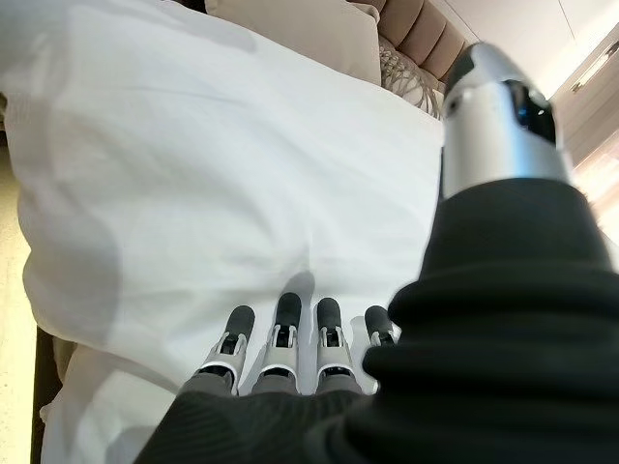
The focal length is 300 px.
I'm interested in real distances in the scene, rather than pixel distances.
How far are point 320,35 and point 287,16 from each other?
0.108 meters

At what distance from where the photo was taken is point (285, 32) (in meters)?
0.720

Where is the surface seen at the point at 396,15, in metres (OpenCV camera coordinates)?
(0.330, -0.851, 1.141)

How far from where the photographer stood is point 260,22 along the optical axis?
0.683 m

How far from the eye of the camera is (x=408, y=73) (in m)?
1.024

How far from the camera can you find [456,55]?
1401 mm

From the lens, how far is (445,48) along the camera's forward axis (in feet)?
4.403

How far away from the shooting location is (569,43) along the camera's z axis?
1836 millimetres

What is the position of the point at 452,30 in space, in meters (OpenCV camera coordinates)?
(0.625, -0.913, 1.309)

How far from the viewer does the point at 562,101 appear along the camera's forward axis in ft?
6.239

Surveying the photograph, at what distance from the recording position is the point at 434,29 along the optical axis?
1.256 meters

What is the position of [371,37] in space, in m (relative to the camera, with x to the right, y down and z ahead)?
(0.205, -0.662, 0.981)

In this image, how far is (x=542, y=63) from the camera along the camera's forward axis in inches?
74.56
